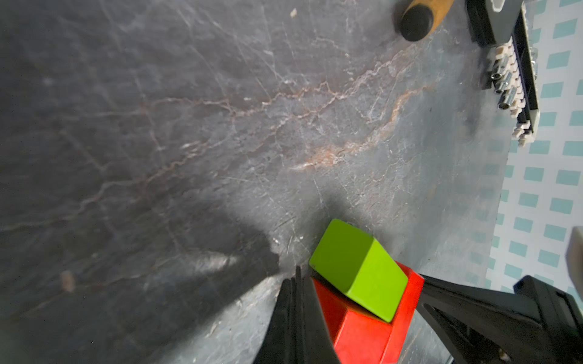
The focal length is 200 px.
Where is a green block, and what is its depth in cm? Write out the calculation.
Position in the image: (351, 259)
Opposite edges: (345, 295), (379, 243)
Apparent size = sqrt((379 - 345)**2 + (295 - 243)**2) = 62 px
Actual size ~ 3.0 cm
Distance = focal length * actual size / apparent size = 200 * 3.0 / 62 = 9.7 cm
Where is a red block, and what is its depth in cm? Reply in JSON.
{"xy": [367, 340], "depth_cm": 11.1}
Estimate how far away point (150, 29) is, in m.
0.062
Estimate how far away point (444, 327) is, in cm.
17.3
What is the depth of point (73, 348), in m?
0.061
